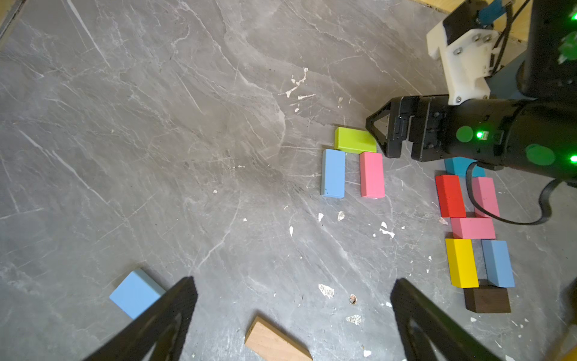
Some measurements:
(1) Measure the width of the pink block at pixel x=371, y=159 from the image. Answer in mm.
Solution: 33 mm
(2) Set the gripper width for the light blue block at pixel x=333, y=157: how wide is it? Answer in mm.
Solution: 32 mm
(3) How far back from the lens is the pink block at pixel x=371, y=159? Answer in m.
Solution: 0.289 m
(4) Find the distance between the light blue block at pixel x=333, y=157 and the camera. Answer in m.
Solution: 0.278 m
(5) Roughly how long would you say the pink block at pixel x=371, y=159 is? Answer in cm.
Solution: 6.1 cm
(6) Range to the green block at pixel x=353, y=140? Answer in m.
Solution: 0.290 m
